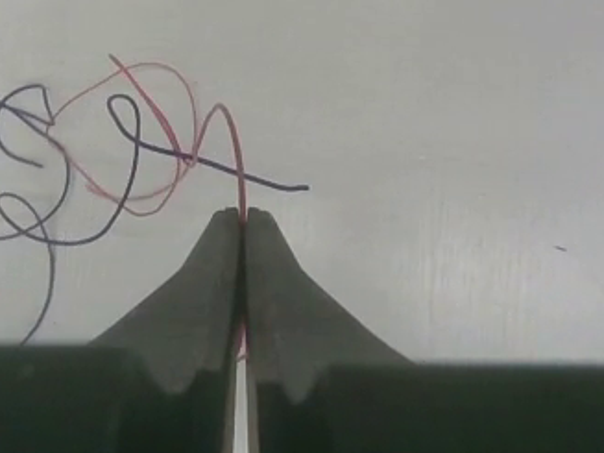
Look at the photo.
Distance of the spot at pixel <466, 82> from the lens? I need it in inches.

15.3 inches.

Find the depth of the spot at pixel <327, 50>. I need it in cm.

About 39.6 centimeters.

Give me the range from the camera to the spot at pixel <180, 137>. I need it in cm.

40.0 centimeters or so.

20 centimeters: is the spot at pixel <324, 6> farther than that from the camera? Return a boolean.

True

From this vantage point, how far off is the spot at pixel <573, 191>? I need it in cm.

Its depth is about 38.4 centimeters.

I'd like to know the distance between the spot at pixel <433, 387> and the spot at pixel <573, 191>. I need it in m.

Estimated: 0.376 meters.

